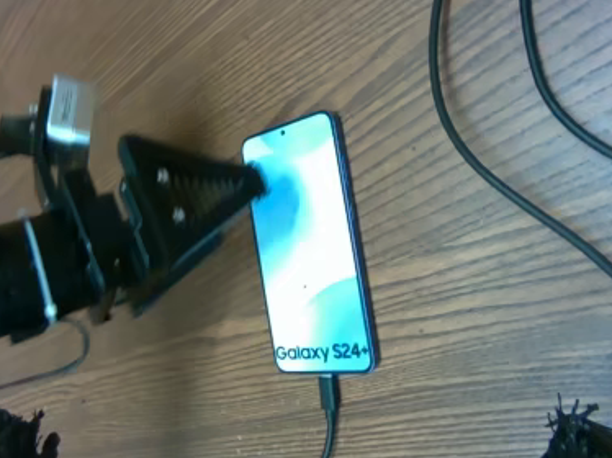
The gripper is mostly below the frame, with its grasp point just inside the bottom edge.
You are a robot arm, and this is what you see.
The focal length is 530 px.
Is the phone beyond where the jaws end up after a 12 centimetres advance along their pointing direction? Reply YES or NO.

YES.

How far must the arm move sideways so the gripper is aligned with the phone?

0.5 centimetres right.

